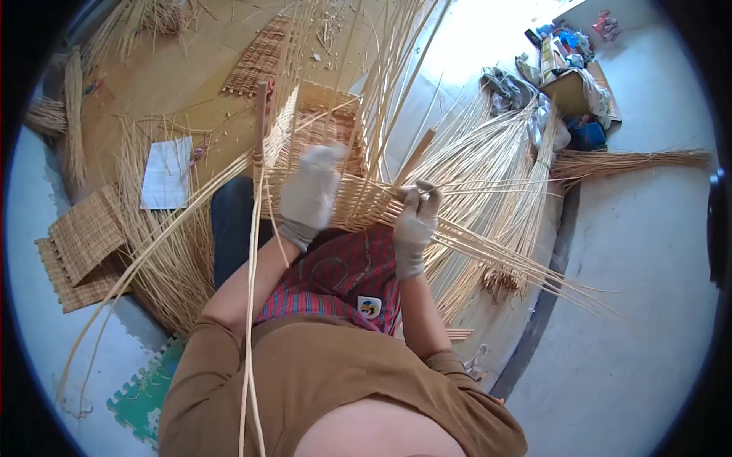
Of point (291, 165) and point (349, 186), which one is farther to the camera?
point (349, 186)

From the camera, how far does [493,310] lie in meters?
1.133

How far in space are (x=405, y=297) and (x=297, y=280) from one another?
0.882 ft

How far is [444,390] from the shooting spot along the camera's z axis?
21.8cm

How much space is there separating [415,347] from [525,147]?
150.7cm

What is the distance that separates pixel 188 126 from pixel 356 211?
0.857 meters

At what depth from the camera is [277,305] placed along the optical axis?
439 millimetres

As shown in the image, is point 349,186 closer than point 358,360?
No

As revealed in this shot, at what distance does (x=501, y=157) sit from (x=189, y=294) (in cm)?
164.2

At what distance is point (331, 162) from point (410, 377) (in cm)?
30.2

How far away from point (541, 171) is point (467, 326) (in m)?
1.111

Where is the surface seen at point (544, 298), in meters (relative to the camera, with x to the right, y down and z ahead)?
(1.190, 0.475, 1.197)

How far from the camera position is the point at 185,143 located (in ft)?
2.297

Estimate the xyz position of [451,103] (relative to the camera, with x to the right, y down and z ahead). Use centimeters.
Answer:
(46.2, -68.7, 110.7)

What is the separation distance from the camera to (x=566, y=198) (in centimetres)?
134.9

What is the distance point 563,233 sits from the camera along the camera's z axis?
4.267 feet

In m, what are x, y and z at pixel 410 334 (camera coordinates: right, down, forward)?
(0.082, 0.200, 0.407)

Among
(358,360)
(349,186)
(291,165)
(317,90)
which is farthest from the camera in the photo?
(317,90)

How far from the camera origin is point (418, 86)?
3.578ft

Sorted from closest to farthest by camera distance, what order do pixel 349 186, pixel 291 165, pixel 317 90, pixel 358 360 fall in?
pixel 358 360, pixel 291 165, pixel 349 186, pixel 317 90

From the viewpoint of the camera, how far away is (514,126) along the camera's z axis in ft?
3.971

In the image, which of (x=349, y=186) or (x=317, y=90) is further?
(x=317, y=90)

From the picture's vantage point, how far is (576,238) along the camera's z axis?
116.9 centimetres
